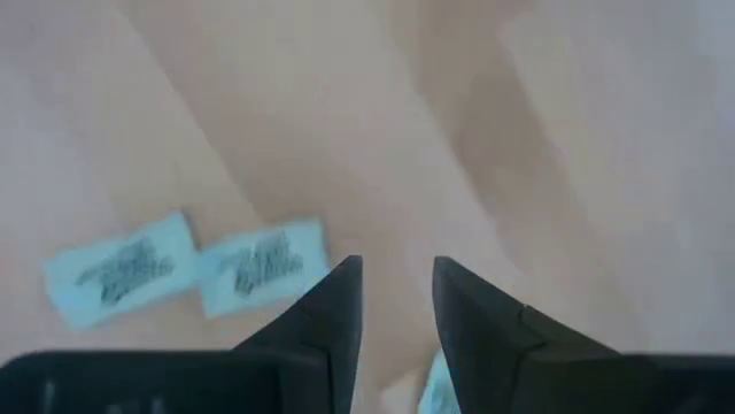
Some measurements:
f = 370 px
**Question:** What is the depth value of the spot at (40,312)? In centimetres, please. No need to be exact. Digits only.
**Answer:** 16

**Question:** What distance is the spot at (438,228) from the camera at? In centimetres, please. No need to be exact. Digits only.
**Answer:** 18

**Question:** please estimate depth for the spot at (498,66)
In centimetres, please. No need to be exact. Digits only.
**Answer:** 18

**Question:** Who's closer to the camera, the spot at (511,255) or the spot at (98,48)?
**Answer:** spot at (98,48)

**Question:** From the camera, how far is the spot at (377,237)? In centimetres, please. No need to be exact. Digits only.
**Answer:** 18

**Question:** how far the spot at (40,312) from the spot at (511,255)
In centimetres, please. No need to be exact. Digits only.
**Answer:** 22

